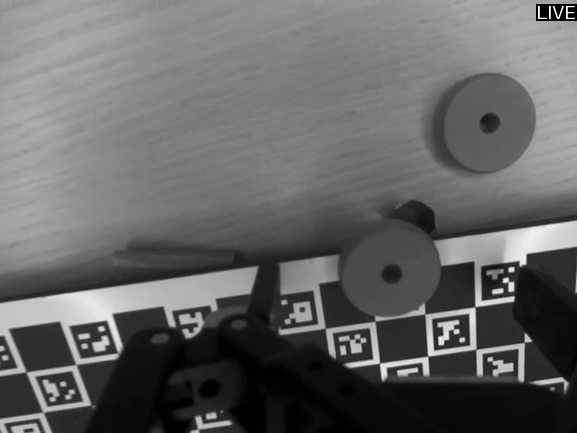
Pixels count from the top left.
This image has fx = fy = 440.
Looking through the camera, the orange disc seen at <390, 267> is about 16.0 cm away.
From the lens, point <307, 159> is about 17.8 cm away.
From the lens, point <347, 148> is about 17.7 cm away.
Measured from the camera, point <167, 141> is 17.8 cm away.
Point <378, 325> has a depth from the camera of 17.4 cm.
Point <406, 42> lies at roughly 16.6 cm from the camera.
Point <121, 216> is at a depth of 18.5 cm.
